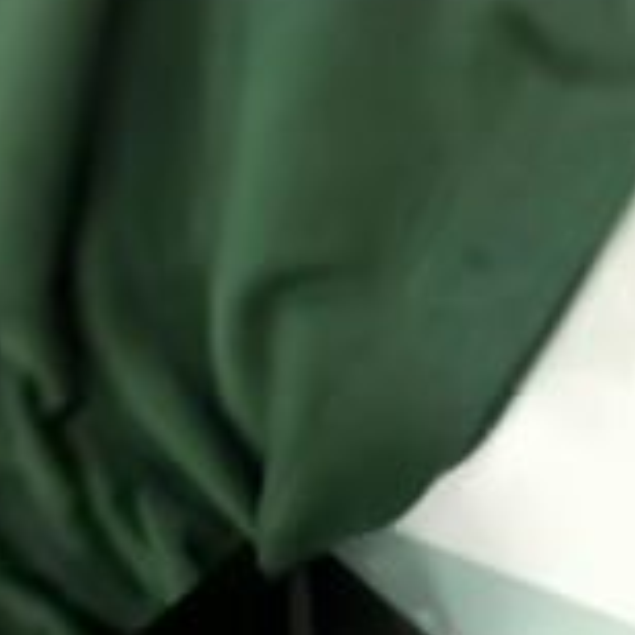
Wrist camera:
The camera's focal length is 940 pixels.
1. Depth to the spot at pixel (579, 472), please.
Its depth is about 148 millimetres.
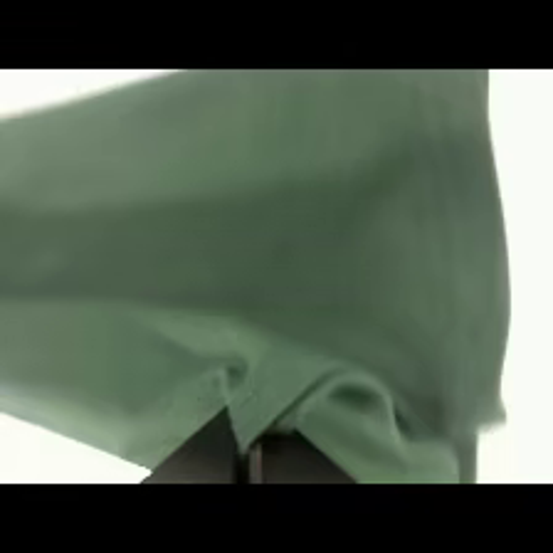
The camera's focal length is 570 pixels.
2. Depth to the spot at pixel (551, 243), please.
Its depth is about 184 millimetres.
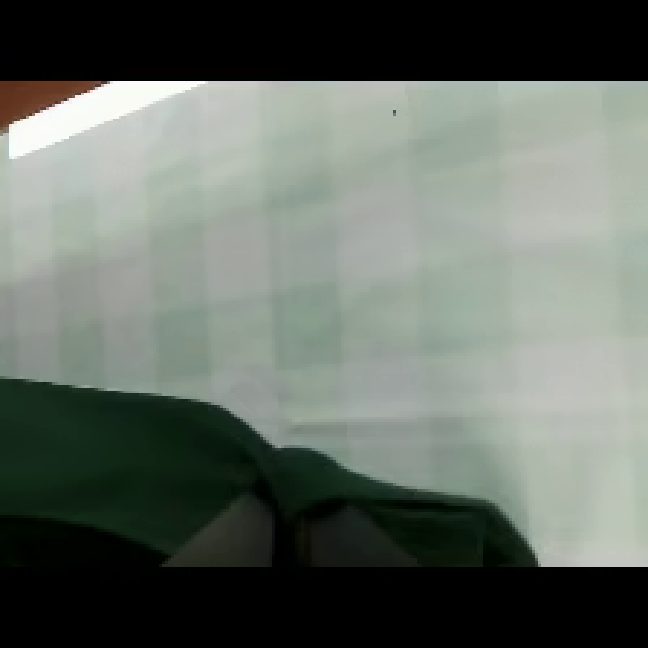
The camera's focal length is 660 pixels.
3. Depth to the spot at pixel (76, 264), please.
Its depth is about 406 millimetres.
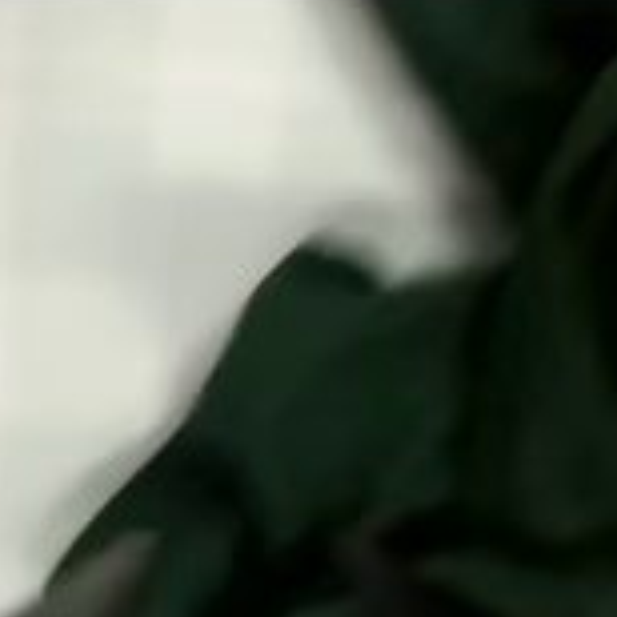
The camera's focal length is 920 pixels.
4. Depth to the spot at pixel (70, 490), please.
Its depth is about 274 millimetres.
